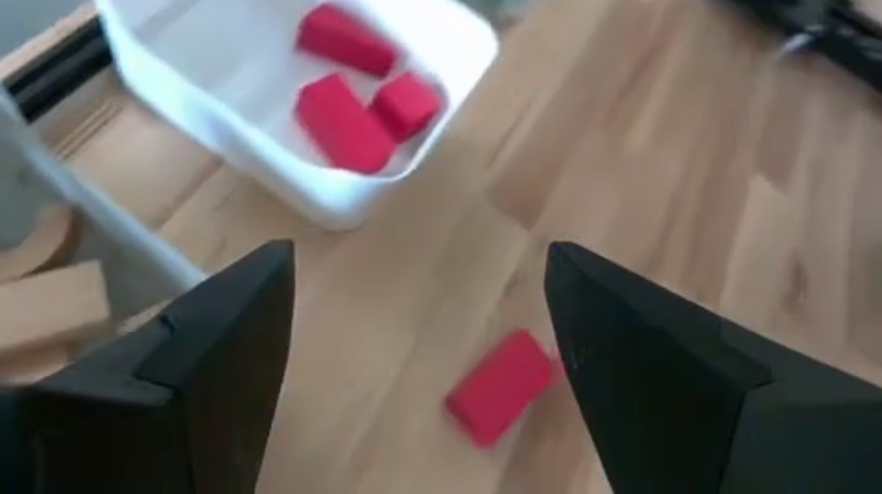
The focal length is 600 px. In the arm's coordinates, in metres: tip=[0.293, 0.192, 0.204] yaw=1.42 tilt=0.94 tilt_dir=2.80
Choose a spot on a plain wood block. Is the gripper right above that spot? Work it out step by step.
Plain wood block: pixel (30, 312)
Spot straight below the gripper: (288, 443)
Gap right in the picture ≈ -0.121 m
Gap up in the picture ≈ 0.045 m
Picture right, in the arm's axes = (cos(yaw), sin(yaw)) = (cos(1.42), sin(1.42)) = (0.150, 0.989)
Picture up, in the arm's axes = (-sin(yaw), cos(yaw)) = (-0.989, 0.150)
Move = gap right * picture right + gap up * picture up = -0.121 * (0.150, 0.989) + 0.045 * (-0.989, 0.150) = (-0.063, -0.113) m
New position = tip + move = (0.293, 0.192) + (-0.063, -0.113) = (0.230, 0.079) m
Distance to move = sqrt((-0.063)^2 + (-0.113)^2) = 0.129 m
Lined up (within 0.02 m)? 0.129 >= 0.02, so no
